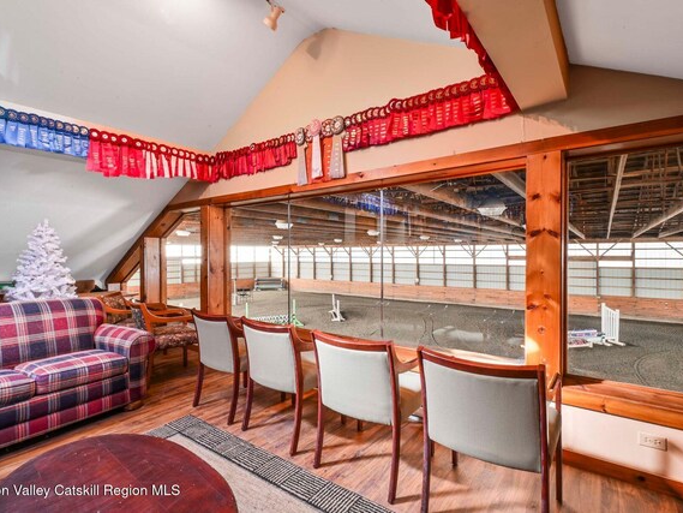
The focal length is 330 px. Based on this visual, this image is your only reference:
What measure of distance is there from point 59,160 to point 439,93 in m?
3.67

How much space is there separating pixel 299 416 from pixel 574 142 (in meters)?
2.40

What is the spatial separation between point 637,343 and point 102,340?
9202mm

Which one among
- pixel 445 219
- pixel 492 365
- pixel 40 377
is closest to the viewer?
pixel 492 365

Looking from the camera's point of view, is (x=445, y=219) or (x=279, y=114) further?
(x=445, y=219)

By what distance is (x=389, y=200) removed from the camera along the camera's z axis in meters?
3.85

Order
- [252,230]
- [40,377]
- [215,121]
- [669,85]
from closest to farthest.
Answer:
[669,85] < [40,377] < [215,121] < [252,230]

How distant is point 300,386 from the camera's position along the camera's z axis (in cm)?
224

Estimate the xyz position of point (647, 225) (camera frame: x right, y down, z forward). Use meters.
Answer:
(4.87, -0.50, 5.29)

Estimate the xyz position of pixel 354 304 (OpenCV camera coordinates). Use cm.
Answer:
(47, 170, 1181)

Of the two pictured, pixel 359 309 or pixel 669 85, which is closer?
pixel 669 85

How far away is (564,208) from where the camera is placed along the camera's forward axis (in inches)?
80.8

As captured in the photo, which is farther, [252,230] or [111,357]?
[252,230]

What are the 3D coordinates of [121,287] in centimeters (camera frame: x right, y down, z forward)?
(-379, 54, 577)

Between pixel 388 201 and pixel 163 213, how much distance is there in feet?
10.5

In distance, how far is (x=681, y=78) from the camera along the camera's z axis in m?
1.68

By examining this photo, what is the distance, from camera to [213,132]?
392cm

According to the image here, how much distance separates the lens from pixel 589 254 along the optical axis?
6259mm

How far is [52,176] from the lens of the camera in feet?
11.3

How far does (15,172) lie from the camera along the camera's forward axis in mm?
3208

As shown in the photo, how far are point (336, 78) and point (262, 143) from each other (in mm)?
1058

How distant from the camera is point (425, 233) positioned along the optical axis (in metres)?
7.03

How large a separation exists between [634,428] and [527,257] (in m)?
1.10
